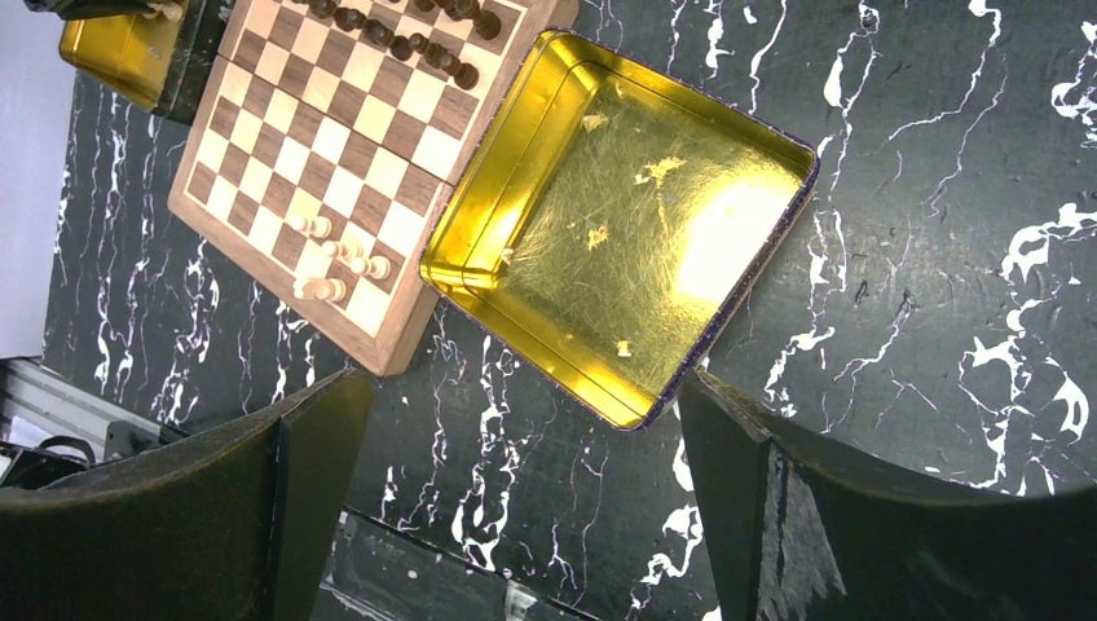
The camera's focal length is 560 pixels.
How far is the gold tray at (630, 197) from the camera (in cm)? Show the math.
Actual size ≈ 17.1 cm
Edges: (474, 158), (739, 301)
Apparent size = √((739 − 474)² + (301 − 158)²) = 301 px
Depth = focal length × actual size ÷ apparent size = 560 × 17.1 ÷ 301 = 31.8 cm
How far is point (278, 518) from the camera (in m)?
0.10
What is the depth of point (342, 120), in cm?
41.2
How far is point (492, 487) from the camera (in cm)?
38.5
